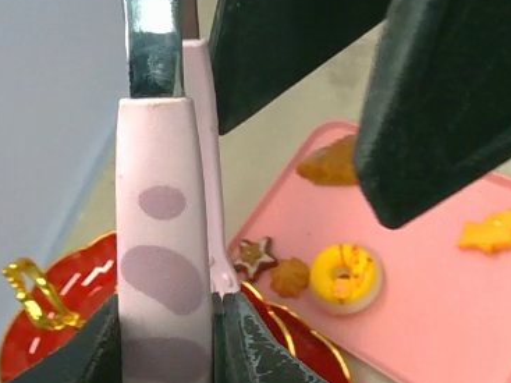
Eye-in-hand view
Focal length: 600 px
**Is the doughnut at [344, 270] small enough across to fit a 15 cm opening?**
Yes

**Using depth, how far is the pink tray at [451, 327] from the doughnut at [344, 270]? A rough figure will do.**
Approximately 11 cm

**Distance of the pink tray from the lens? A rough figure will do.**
Approximately 52 cm

